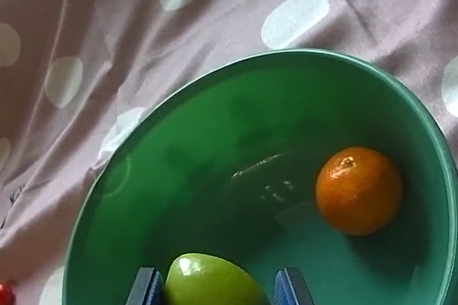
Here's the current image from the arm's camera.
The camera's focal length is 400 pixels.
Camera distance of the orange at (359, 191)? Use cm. 18.5 cm
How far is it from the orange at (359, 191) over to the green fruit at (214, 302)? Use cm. 10.3 cm
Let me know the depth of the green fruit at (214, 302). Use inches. 4.4 in
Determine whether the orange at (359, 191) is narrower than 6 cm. Yes
